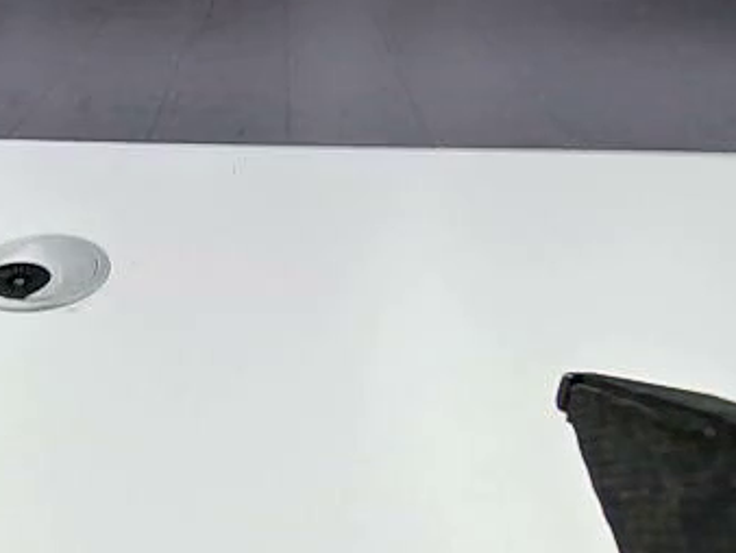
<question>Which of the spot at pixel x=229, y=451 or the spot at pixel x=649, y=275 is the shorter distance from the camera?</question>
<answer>The spot at pixel x=229, y=451</answer>
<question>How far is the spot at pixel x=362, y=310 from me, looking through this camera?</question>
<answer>0.273 m</answer>
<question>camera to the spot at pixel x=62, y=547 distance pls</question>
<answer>0.162 m</answer>
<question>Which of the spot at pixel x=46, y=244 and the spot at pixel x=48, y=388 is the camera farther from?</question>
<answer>The spot at pixel x=46, y=244</answer>
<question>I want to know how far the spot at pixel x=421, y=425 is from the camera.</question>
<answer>0.223 m</answer>
